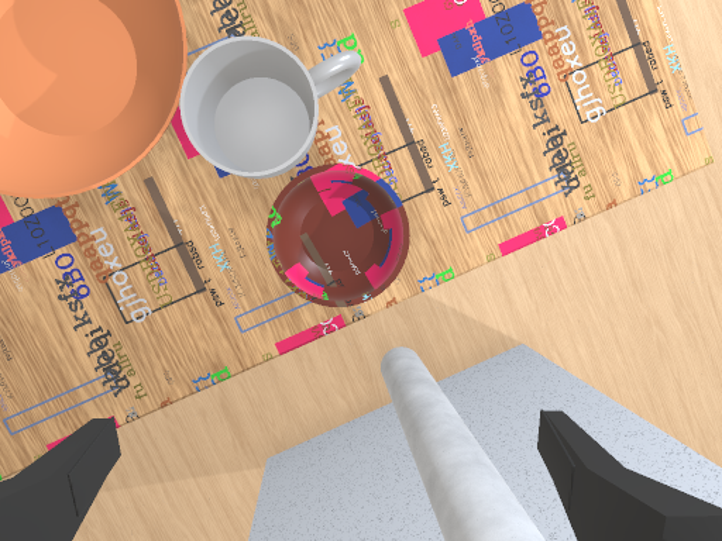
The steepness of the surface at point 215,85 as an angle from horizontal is 85°.
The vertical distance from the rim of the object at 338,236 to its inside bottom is 33 mm.
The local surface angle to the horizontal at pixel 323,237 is 0°.
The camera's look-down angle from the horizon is 83°.
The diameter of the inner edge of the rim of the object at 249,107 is 74 mm.
